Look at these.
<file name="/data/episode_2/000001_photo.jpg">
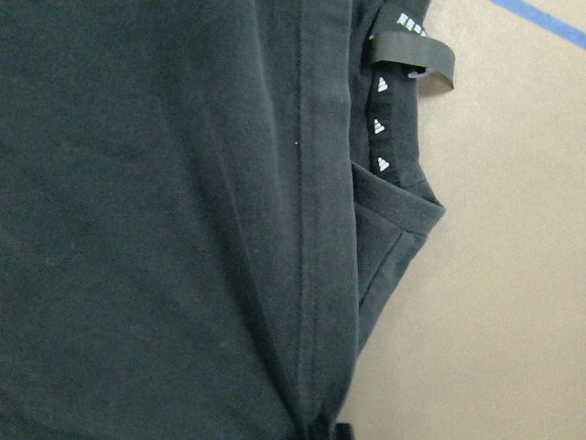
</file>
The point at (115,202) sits 6.7 inches from the camera.
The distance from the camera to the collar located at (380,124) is 7.8 inches.
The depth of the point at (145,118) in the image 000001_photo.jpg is 6.8 inches.
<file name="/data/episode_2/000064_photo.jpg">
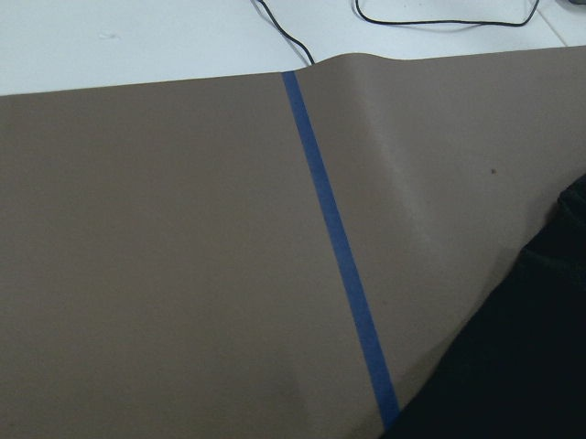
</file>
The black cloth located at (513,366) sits 8.7 inches from the camera.
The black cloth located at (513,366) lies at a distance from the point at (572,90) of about 9.6 inches.
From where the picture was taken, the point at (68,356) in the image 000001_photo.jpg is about 6.5 inches away.
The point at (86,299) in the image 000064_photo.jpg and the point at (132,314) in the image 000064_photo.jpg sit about 1.0 inches from each other.
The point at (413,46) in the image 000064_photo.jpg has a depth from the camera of 20.4 inches.
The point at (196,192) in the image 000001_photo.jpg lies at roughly 6.7 inches from the camera.
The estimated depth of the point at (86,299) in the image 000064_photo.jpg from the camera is 8.9 inches.
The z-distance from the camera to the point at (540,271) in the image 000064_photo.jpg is 9.8 inches.
